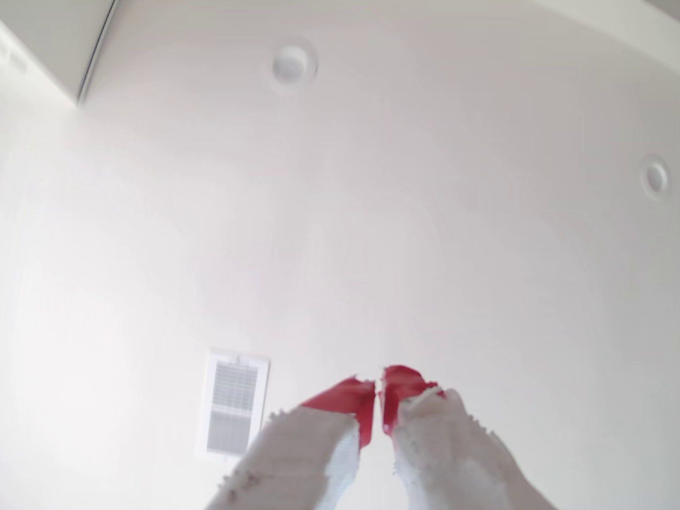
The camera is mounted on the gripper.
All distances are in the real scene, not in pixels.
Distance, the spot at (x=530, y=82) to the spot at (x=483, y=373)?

approximately 34.7 centimeters

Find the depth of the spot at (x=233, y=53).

approximately 60.7 centimeters

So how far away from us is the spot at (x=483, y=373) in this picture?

approximately 61.8 centimeters

